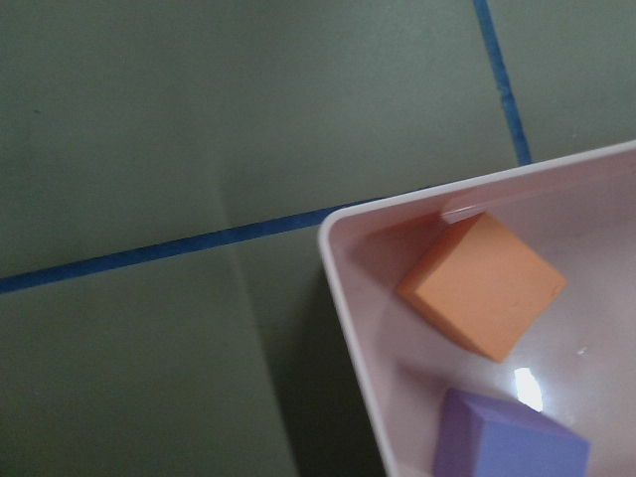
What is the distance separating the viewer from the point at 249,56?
1.034ft

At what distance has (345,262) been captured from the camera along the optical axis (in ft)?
1.004

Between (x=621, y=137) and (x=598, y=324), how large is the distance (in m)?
0.127

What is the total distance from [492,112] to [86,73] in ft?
0.908

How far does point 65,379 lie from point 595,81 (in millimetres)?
409

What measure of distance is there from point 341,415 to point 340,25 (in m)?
0.263

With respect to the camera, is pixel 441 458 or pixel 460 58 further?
pixel 460 58

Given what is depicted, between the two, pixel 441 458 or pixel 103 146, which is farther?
pixel 103 146

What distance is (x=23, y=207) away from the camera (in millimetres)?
310

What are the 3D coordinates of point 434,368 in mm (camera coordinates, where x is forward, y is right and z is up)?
(304, 76, -83)

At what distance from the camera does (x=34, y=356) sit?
0.999ft

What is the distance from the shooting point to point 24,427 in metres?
0.303

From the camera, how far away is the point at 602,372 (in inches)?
11.96

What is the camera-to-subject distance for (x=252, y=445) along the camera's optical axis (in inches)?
11.91

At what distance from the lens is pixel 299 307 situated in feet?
1.007

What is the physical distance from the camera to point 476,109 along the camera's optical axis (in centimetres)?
31.4

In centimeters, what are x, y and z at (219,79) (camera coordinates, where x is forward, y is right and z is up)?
(31.4, -6.7, 11.0)

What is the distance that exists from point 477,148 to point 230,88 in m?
0.172

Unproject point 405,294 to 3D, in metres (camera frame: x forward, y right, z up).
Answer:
(0.287, 0.054, -0.033)

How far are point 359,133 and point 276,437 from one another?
0.209m
